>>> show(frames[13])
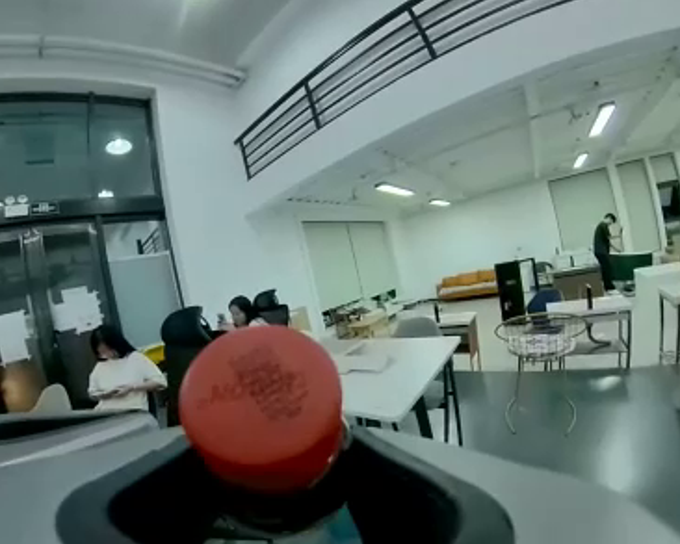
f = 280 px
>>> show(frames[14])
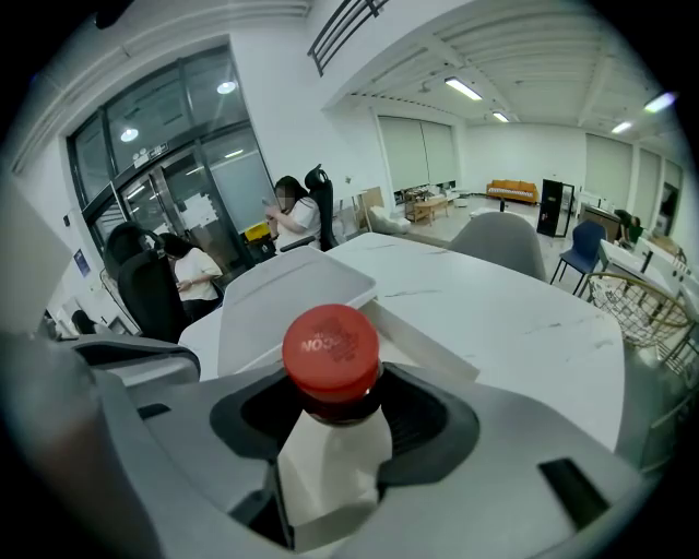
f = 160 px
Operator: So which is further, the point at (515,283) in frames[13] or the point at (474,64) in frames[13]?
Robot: point at (515,283) in frames[13]
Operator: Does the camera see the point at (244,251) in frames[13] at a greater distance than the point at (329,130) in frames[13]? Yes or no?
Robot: Yes.
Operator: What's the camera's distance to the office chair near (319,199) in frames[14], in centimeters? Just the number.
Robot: 119
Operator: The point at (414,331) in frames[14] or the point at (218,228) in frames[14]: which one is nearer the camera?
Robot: point at (414,331) in frames[14]
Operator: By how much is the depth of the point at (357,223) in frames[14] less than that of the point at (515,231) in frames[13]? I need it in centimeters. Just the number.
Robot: 271
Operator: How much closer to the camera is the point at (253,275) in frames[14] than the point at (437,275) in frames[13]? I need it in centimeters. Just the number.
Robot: 637
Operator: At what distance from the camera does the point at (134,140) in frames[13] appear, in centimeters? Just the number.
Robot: 312
